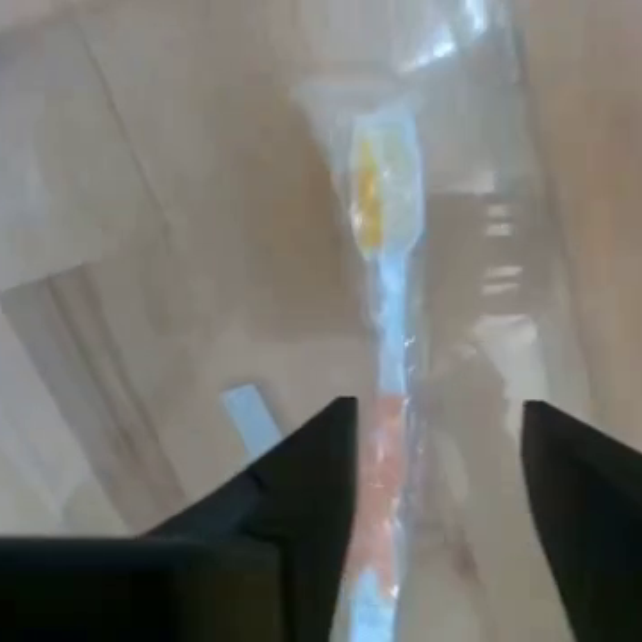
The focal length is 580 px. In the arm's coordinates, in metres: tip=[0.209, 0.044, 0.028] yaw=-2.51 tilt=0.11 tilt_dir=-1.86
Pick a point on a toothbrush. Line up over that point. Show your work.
Toothbrush: pixel (384, 161)
Going straight down, the gripper lands at: (414, 350)
Offset right in the image: about -0.009 m
Offset up in the image: about 0.046 m
Image right, in the arm's axes = (cos(yaw), sin(yaw)) = (cos(-2.51), sin(-2.51)) = (-0.807, -0.590)
Image up, in the arm's axes = (-sin(yaw), cos(yaw)) = (0.590, -0.807)
Move = offset right * image right + offset up * image up = -0.009 * (-0.807, -0.590) + 0.046 * (0.590, -0.807) = (0.034, -0.032) m
New position = tip + move = (0.209, 0.044) + (0.034, -0.032) = (0.243, 0.012) m
Length of the move = sqrt(0.034^2 + (-0.032)^2) = 0.047 m
Lined up before the move (within 0.02 m)? 0.047 >= 0.02, so no
